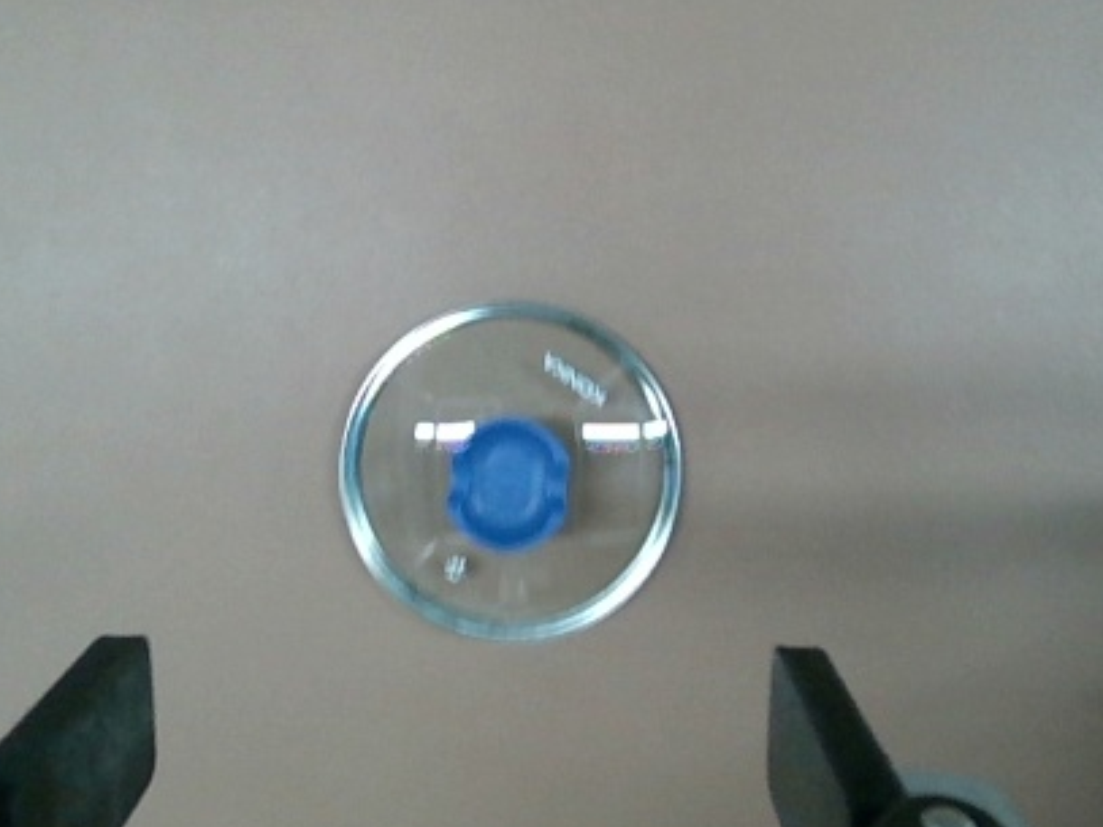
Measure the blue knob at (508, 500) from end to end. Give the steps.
True size ≈ 6.0 cm
Opposite edges: (508, 418), (508, 551)
Size in pixels = 551 - 418 = 133 px
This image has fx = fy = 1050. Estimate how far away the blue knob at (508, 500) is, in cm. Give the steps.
Depth = focal length · true size / size in pixels = 1050 · 6.0 / 133 = 47.4 cm
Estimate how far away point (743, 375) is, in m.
0.537
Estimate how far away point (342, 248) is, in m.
0.540
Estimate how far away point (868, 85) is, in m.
0.536
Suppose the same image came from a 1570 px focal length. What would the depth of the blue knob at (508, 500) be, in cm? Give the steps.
Depth = focal length · true size / size in pixels = 1570 · 6.0 / 133 = 70.8 cm
